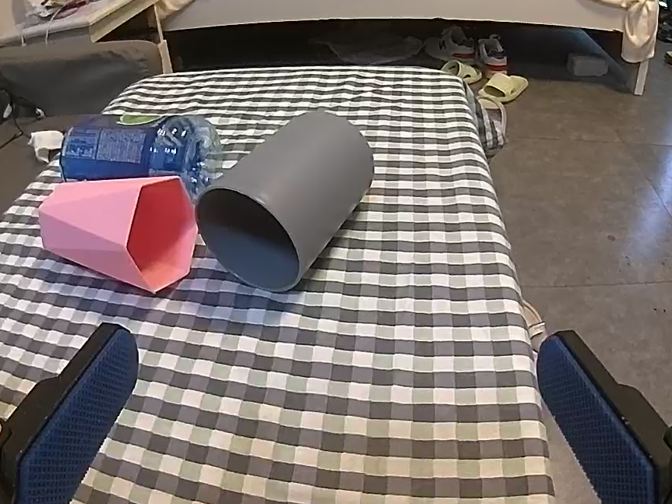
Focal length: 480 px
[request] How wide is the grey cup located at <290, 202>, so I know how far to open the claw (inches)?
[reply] roughly 2.6 inches
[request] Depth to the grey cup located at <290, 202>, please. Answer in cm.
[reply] roughly 24.4 centimetres
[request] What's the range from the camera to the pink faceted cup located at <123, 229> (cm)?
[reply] roughly 23.8 centimetres
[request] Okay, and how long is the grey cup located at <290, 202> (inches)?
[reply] roughly 4.6 inches
